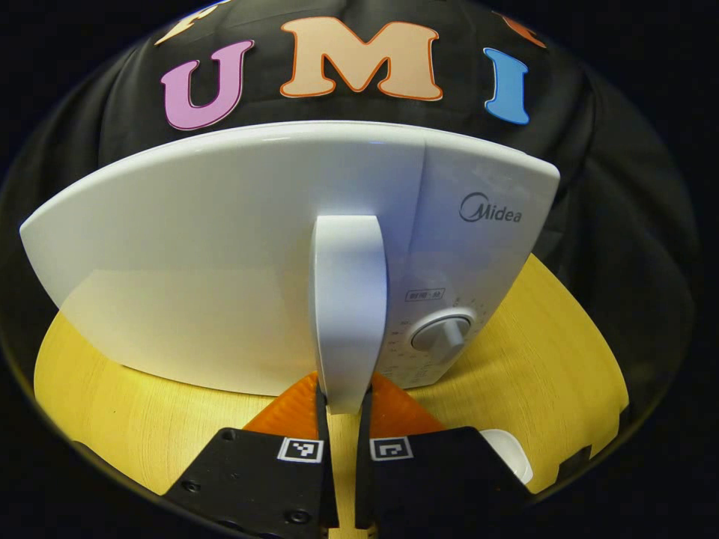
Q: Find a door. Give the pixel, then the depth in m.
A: (217, 255), 0.078 m
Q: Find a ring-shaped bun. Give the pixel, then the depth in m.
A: Not visible
